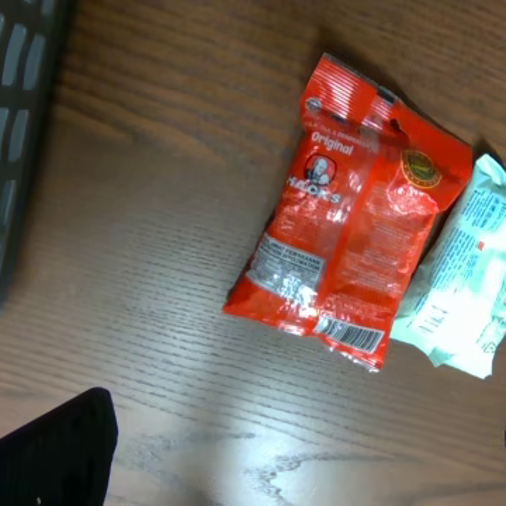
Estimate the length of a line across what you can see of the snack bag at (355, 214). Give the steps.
Real size ≈ 15.0 cm
Endpoints: (308, 335), (399, 102)
Apparent size = √((399 - 308)² + (335 - 102)²) = 250 px
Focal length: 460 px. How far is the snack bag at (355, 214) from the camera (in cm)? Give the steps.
Distance from the camera = focal length · real size / apparent size = 460 · 15.0 / 250 = 27.6 cm
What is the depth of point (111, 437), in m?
0.096
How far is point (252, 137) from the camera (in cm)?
28.2
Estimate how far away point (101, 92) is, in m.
0.269
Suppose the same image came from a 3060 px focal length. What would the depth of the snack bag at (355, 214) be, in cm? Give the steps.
Distance from the camera = focal length · real size / apparent size = 3060 · 15.0 / 250 = 183.6 cm
